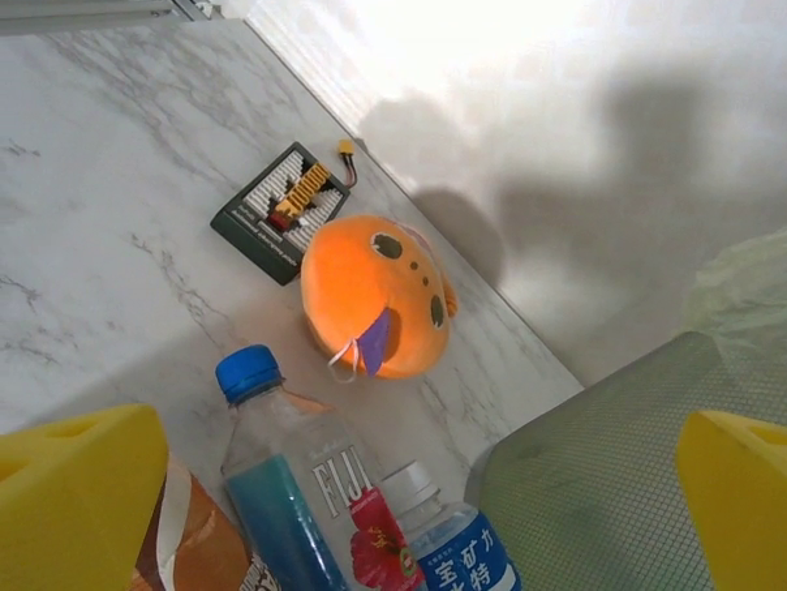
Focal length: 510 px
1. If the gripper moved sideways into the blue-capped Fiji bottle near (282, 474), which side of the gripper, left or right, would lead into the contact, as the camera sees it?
left
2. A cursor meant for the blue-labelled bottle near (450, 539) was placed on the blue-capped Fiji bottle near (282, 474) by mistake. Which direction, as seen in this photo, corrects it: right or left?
right
